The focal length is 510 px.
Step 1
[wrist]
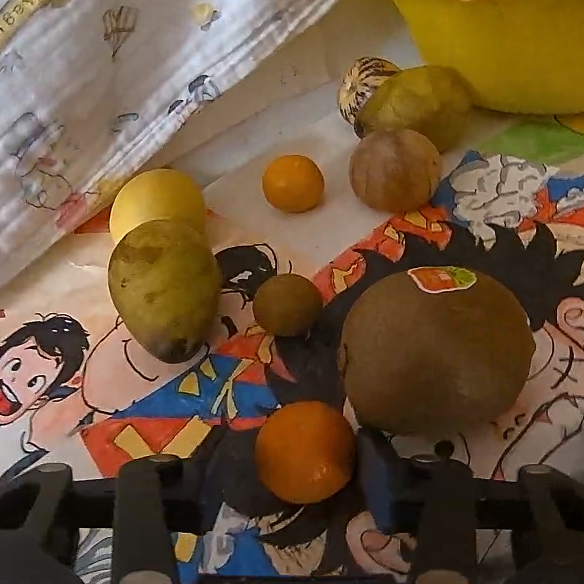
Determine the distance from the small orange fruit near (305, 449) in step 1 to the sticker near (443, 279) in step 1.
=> ~65 mm
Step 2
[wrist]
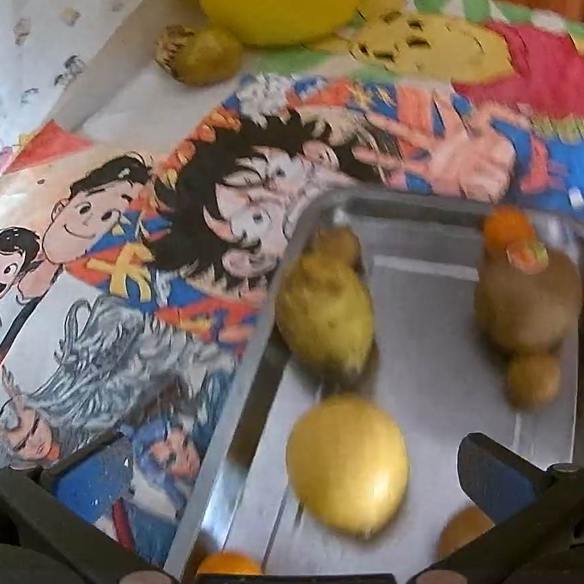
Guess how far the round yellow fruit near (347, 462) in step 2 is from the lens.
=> 201 mm from the camera.
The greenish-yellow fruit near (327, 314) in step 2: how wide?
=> Maybe 52 mm.
